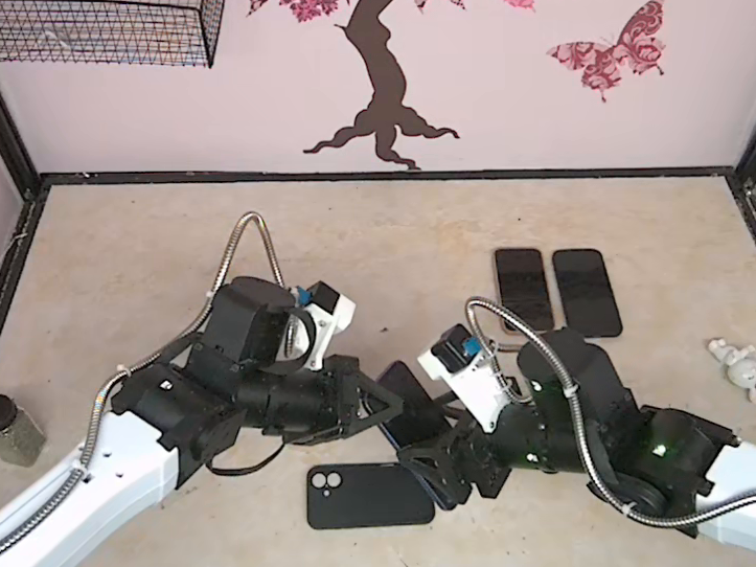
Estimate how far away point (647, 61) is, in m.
1.151
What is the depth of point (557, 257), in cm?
112.8
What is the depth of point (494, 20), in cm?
108.2
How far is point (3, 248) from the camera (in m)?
1.203
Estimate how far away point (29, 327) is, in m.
1.055
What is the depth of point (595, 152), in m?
1.238
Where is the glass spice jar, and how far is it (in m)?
(6, 427), 0.863 m
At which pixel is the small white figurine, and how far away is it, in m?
(745, 370), 0.979 m
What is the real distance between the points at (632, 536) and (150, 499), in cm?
59.8
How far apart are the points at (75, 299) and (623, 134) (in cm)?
89.0
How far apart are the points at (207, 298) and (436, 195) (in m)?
0.407
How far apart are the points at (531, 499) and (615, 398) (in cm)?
35.5
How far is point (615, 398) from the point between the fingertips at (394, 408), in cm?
23.1
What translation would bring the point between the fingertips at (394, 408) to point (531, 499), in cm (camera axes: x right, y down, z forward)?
17.0, 14.0, 15.1
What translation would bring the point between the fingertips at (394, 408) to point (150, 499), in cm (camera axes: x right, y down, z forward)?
-18.2, 1.6, -22.2
